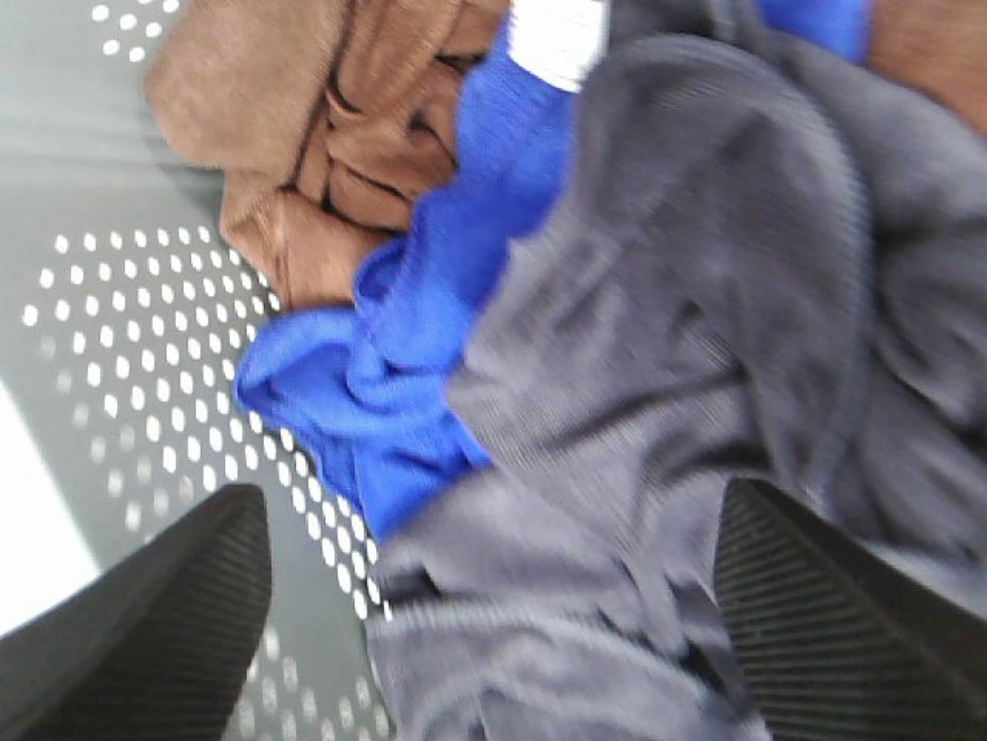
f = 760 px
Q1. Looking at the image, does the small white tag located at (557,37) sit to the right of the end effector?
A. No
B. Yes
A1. B.

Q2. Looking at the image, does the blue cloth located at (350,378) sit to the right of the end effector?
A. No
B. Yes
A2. A.

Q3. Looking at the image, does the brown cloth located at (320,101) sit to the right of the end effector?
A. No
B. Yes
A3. A.

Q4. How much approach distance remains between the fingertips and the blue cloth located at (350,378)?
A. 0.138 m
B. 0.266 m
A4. A.

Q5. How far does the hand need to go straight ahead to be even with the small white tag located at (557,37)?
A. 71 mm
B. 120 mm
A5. B.

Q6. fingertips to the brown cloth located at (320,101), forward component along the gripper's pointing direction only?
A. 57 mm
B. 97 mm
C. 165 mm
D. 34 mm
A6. C.

